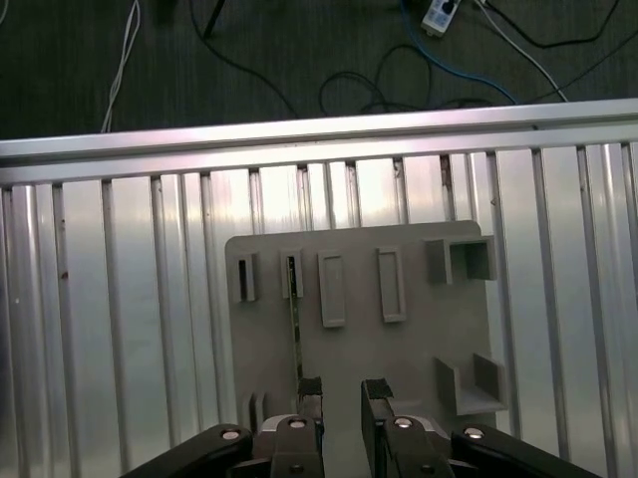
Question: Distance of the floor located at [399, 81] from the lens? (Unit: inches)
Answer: 46.8

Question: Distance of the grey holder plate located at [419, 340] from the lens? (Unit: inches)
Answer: 12.5

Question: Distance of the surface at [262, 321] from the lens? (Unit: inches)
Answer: 12.3

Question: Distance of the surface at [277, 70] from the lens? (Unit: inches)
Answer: 46.1

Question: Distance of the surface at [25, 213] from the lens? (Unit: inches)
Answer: 12.4

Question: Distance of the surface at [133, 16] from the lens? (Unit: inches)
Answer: 45.8

